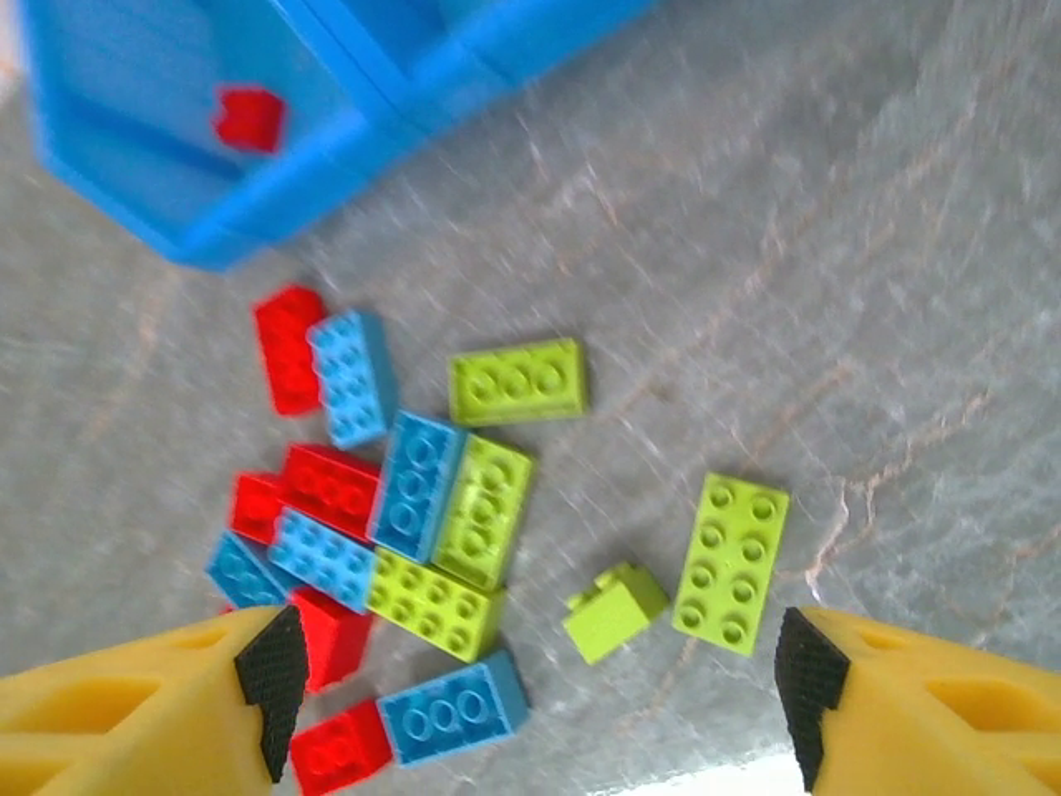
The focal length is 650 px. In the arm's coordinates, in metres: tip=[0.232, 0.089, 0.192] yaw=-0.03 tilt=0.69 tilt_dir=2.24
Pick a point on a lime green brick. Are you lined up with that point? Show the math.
Lime green brick: at (738, 529)
Where the gripper would land if lowered vertically: (751, 508)
Error right in the picture ≈ -0.005 m
Error up in the picture ≈ -0.008 m
Picture right, in the arm's axes = (cos(yaw), sin(yaw)) = (cos(-0.03), sin(-0.03)) = (1.000, -0.030)
Picture up, in the arm's axes = (-sin(yaw), cos(yaw)) = (0.030, 1.000)
Move = error right * picture right + error up * picture up = -0.005 * (1.000, -0.030) + (-0.008) * (0.030, 1.000) = (-0.005, -0.008) m
Goal = tip + move = (0.232, 0.089) + (-0.005, -0.008) = (0.227, 0.081) m
Distance to move = sqrt((-0.005)^2 + (-0.008)^2) = 0.009 m
Lined up (within 0.02 m)? 0.009 < 0.02, so yes
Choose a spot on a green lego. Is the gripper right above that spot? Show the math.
Green lego: at (528, 382)
Where the gripper would land if lowered vertically: (751, 508)
Error right in the picture ≈ -0.096 m
Error up in the picture ≈ 0.051 m
Picture right, in the arm's axes = (cos(yaw), sin(yaw)) = (cos(-0.03), sin(-0.03)) = (1.000, -0.030)
Picture up, in the arm's axes = (-sin(yaw), cos(yaw)) = (0.030, 1.000)
Move = error right * picture right + error up * picture up = -0.096 * (1.000, -0.030) + 0.051 * (0.030, 1.000) = (-0.094, 0.054) m
Goal = tip + move = (0.232, 0.089) + (-0.094, 0.054) = (0.138, 0.143) m
Distance to move = sqrt((-0.094)^2 + 0.054^2) = 0.108 m
Lined up (within 0.02 m)? 0.108 >= 0.02, so no
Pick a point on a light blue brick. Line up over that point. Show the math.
Light blue brick: at (469, 708)
Where the gripper would land if lowered vertically: (751, 508)
Error right in the picture ≈ -0.118 m
Error up in the picture ≈ -0.093 m
Picture right, in the arm's axes = (cos(yaw), sin(yaw)) = (cos(-0.03), sin(-0.03)) = (1.000, -0.030)
Picture up, in the arm's axes = (-sin(yaw), cos(yaw)) = (0.030, 1.000)
Move = error right * picture right + error up * picture up = -0.118 * (1.000, -0.030) + (-0.093) * (0.030, 1.000) = (-0.121, -0.089) m
Goal = tip + move = (0.232, 0.089) + (-0.121, -0.089) = (0.111, 0.000) m
Distance to move = sqrt((-0.121)^2 + (-0.089)^2) = 0.150 m
Lined up before the move (within 0.02 m)? 0.150 >= 0.02, so no
